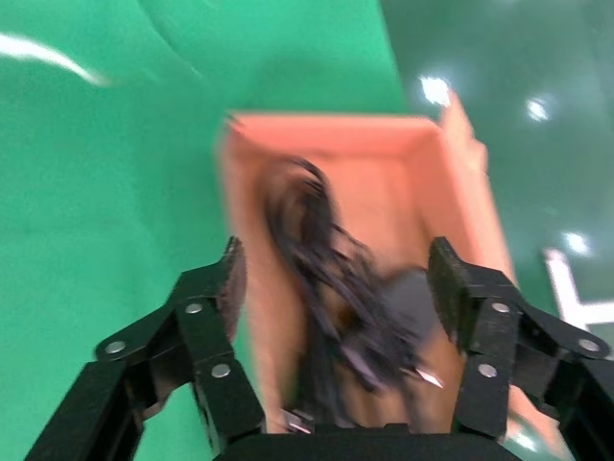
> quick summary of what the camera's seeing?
A black two-fingered gripper is over an open orange box holding a tangle of dark cables, on a shiny green surface.
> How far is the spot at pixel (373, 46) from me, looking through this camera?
44.5 cm
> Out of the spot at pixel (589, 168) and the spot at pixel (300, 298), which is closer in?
The spot at pixel (300, 298)
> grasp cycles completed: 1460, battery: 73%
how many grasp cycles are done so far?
1460 grasp cycles
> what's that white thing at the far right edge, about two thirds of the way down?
It's a white L-shaped mark or strip on the green surface.
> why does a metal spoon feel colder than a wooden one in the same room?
Metal conducts heat away from your hand faster than wood does.
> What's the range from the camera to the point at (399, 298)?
35.2 cm
